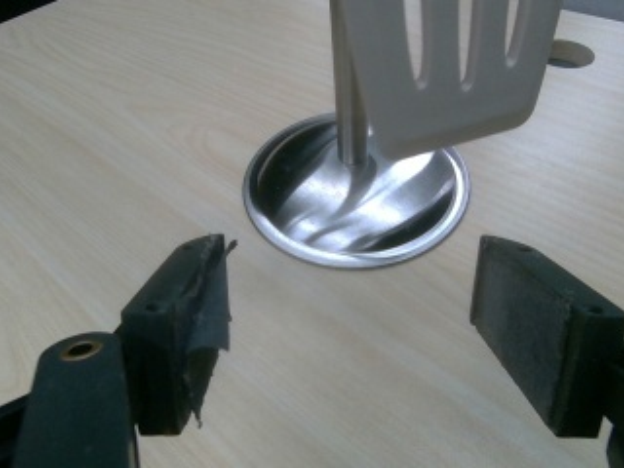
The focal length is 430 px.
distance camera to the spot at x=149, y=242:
26.6cm.
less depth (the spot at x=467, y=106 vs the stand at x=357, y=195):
The spot at x=467, y=106.
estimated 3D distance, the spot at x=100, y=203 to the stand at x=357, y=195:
17.6cm.
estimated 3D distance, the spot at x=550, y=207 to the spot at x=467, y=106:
15.7cm.
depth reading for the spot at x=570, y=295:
7.2cm.
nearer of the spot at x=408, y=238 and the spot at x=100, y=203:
The spot at x=408, y=238.
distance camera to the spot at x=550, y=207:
26.1cm.
